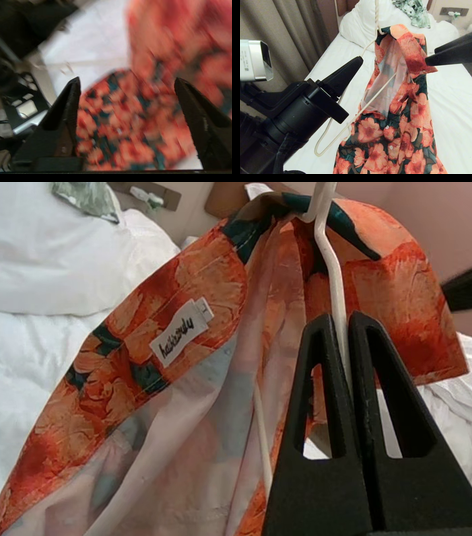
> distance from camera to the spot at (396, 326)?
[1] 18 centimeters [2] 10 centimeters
1
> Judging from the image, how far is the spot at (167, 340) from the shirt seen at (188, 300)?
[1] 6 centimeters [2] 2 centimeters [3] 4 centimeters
2
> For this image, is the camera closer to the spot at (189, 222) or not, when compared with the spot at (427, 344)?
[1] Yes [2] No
2
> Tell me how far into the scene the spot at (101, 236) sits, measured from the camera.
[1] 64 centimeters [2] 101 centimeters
2
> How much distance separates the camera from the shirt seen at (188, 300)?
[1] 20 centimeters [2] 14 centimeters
1
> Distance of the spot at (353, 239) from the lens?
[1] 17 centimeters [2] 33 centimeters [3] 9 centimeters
1
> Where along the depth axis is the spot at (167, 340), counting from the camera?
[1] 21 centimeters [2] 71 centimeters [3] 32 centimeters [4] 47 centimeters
1
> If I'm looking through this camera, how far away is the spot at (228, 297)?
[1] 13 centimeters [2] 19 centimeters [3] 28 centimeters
2
